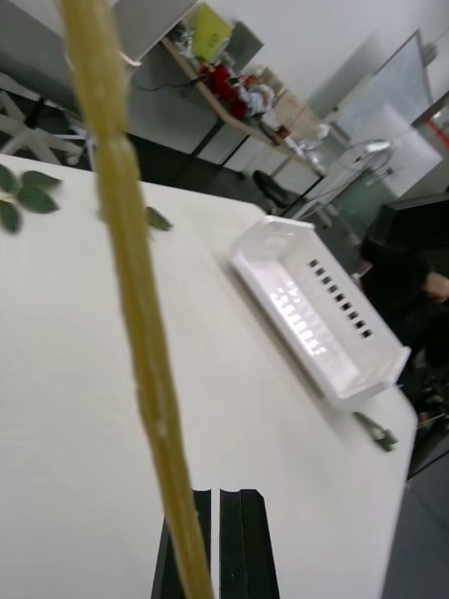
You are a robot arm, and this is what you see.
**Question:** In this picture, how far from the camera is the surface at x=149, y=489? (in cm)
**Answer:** 35.3 cm

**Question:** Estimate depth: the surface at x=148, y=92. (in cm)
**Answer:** 250.5 cm

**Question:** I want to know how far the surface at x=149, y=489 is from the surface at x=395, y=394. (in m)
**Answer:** 0.808 m

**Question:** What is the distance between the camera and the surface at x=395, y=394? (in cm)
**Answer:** 98.2 cm

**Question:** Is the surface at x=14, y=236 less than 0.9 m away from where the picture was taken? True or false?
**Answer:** true

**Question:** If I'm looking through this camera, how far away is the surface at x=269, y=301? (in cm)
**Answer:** 70.6 cm

